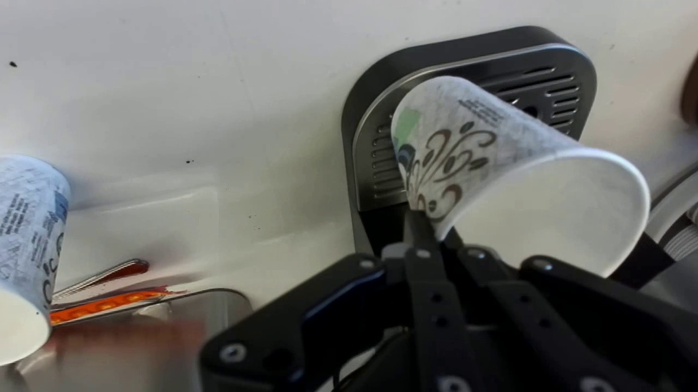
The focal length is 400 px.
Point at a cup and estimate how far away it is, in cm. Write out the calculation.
Location: (35, 189)
Opposite edges: (35, 159), (35, 350)
Span in pixels = 350 - 159 = 191 px
Actual span ≈ 12.6 cm
Depth = focal length * actual span / span in pixels = 400 * 12.6 / 191 = 26.4 cm
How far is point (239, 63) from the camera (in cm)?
26.8
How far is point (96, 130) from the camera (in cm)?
27.4
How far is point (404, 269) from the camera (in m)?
0.12
